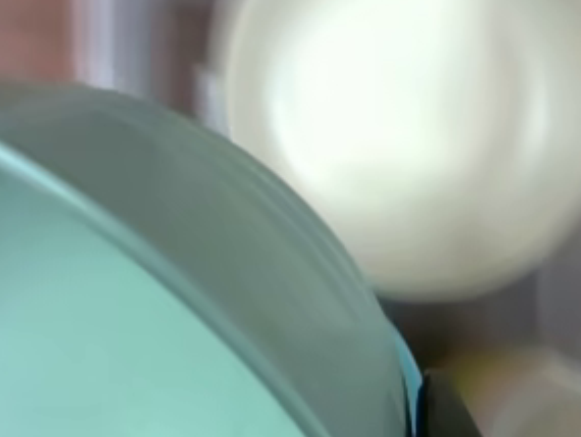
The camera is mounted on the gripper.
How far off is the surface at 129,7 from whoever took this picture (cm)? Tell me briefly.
The surface at 129,7 sits 36.6 cm from the camera.

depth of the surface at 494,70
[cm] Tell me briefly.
Looking through the camera, the surface at 494,70 is about 34.7 cm away.

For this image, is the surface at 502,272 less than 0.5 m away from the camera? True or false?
true

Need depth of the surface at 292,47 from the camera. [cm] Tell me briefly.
In camera coordinates, the surface at 292,47 has a depth of 34.7 cm.

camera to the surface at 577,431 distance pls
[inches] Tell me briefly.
The surface at 577,431 has a depth from the camera of 11.4 in.

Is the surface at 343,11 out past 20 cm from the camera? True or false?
true

